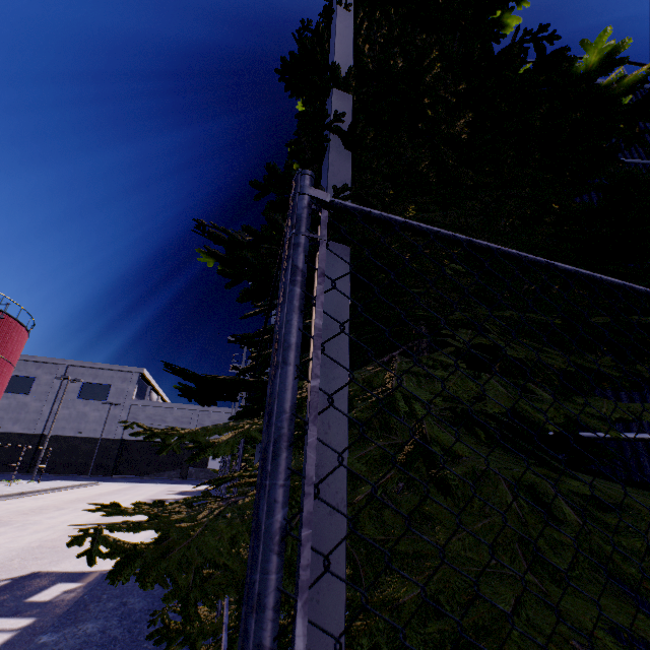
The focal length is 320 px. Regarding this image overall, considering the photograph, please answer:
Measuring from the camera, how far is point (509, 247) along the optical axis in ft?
9.30

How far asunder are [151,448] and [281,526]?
61.7 metres

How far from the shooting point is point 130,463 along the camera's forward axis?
5072cm

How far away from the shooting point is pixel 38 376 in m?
48.2

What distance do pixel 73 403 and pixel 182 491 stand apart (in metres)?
29.9

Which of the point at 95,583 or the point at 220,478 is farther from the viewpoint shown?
the point at 95,583

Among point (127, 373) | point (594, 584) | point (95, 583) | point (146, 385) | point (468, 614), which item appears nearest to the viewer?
point (468, 614)

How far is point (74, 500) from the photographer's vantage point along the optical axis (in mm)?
20125

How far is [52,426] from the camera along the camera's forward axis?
32656 mm

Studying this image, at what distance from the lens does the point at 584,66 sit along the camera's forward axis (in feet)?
8.85

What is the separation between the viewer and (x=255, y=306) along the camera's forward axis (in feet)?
10.3

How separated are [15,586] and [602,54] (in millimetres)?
11721

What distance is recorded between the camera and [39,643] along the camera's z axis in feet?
14.4

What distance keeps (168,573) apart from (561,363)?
2931 millimetres

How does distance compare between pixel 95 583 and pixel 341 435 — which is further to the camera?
pixel 95 583

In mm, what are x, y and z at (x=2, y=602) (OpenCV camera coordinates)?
(-5624, 4844, 5668)

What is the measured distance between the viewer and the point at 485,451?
2.87 m

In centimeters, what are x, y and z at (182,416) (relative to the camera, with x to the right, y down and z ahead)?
(-2269, 1462, 5169)

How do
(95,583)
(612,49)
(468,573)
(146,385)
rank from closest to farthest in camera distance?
(468,573), (612,49), (95,583), (146,385)

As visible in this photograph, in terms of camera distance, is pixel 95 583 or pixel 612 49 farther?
pixel 95 583

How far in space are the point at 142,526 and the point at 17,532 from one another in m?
14.2

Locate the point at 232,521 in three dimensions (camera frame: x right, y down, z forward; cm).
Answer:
(-59, 124, 206)

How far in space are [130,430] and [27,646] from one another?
52.5 metres
